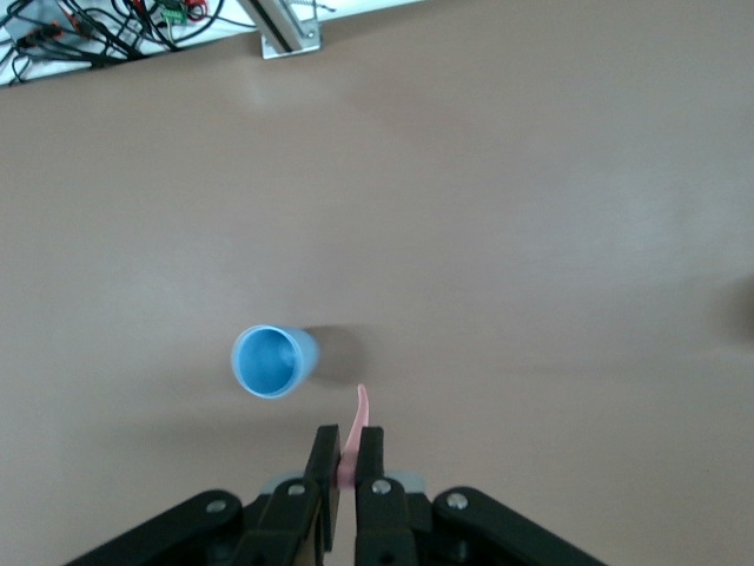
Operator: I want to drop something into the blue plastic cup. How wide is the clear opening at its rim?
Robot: 7.1cm
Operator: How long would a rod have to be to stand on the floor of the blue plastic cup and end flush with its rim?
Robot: 9.1cm
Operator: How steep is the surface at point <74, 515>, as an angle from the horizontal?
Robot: 0°
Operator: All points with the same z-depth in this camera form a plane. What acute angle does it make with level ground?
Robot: 11°
